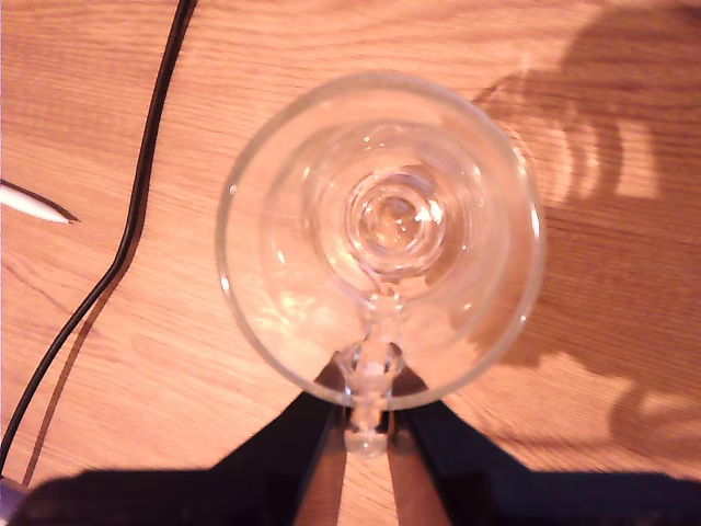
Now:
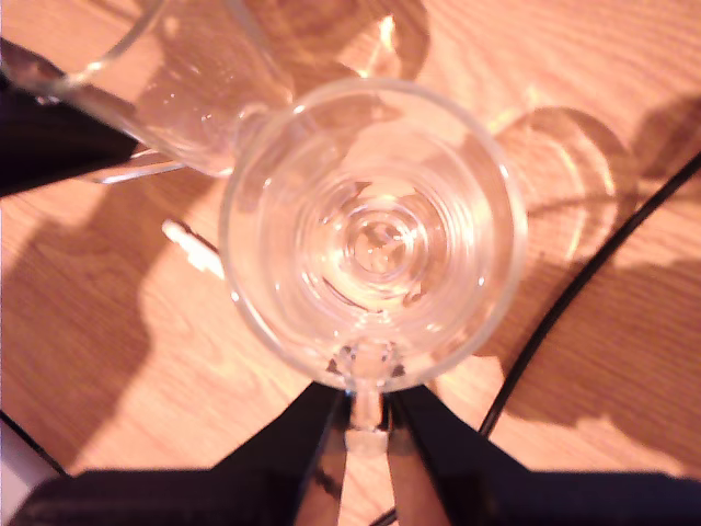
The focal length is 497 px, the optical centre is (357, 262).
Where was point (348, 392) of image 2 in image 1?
moved
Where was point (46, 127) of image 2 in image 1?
out of view
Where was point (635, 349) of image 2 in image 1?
[224, 106]
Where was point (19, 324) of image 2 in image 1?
out of view
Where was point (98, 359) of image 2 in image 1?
out of view
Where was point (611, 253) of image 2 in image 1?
[185, 28]
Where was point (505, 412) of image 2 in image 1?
[150, 195]
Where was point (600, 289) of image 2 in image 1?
[187, 63]
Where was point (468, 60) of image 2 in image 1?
out of view
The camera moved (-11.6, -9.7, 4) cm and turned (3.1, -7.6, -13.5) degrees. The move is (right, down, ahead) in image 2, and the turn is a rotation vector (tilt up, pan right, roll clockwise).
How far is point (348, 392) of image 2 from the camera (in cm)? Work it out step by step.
In image 1: it moved, so can't triangulate
Depth by eye ≈ 11.1 cm
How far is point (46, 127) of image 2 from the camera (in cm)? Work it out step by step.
In image 1: out of view, so can't triangulate
Depth by eye ≈ 14.2 cm
